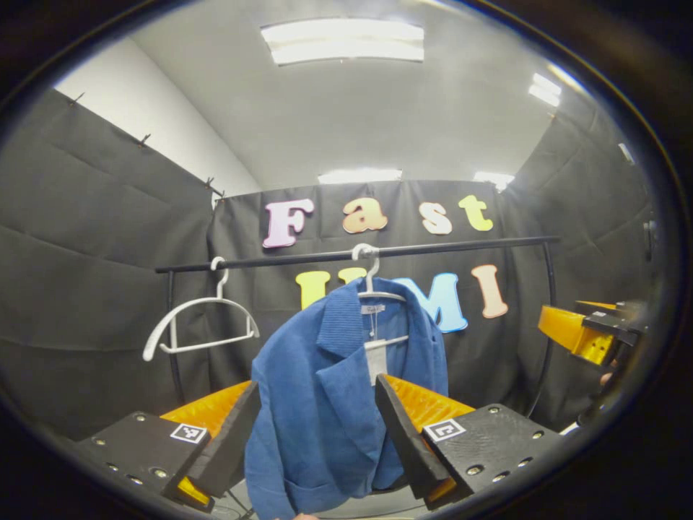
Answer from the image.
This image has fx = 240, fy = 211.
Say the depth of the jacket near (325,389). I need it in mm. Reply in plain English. The camera is separated from the jacket near (325,389) by 254 mm.
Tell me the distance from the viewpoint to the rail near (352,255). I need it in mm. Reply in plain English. In camera coordinates, the rail near (352,255) has a depth of 406 mm.
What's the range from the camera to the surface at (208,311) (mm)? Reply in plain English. The distance from the camera to the surface at (208,311) comes out to 1004 mm.
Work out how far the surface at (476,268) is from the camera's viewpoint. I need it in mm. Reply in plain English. The camera depth at the surface at (476,268) is 1123 mm.
